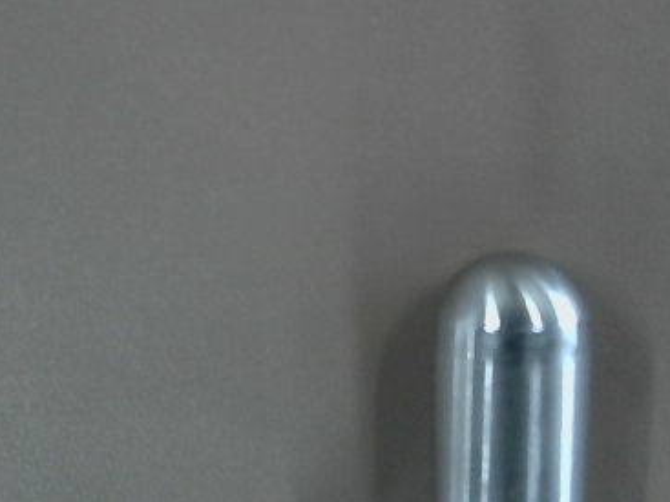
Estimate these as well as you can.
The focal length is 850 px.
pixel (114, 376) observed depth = 15.6 centimeters
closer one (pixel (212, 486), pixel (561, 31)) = pixel (561, 31)
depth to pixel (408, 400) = 15.1 centimeters
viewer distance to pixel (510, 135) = 13.6 centimeters
